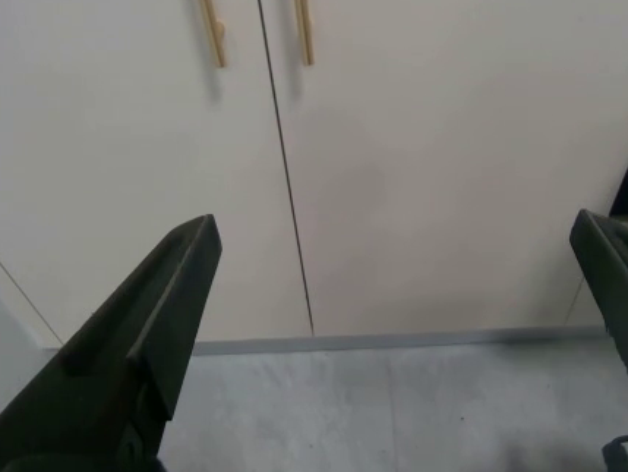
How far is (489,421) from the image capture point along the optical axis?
0.74m

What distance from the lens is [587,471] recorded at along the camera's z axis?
2.193 ft

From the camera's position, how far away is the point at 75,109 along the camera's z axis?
0.51m

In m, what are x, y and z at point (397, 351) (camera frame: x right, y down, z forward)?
(0.149, 0.204, 0.840)

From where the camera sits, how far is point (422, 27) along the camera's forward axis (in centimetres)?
44.4

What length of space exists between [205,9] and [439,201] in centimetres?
33.1

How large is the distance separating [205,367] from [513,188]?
597mm

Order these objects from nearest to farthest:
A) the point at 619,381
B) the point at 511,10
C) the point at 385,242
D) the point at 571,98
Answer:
the point at 511,10 → the point at 571,98 → the point at 385,242 → the point at 619,381

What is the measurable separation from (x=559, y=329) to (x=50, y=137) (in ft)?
2.62

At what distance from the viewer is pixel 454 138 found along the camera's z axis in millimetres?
523

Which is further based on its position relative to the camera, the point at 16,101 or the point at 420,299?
the point at 420,299

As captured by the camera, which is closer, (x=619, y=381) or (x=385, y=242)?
(x=385, y=242)

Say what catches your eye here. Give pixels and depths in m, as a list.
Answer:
- cabinet doors [88,141]: 0.532 m

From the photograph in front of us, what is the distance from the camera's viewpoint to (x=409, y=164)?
21.54 inches

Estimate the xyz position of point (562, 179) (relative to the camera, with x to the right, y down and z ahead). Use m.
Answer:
(0.301, -0.068, 0.556)

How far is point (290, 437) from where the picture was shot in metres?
0.76

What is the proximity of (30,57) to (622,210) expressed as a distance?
67.9 cm

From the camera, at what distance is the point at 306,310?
727mm
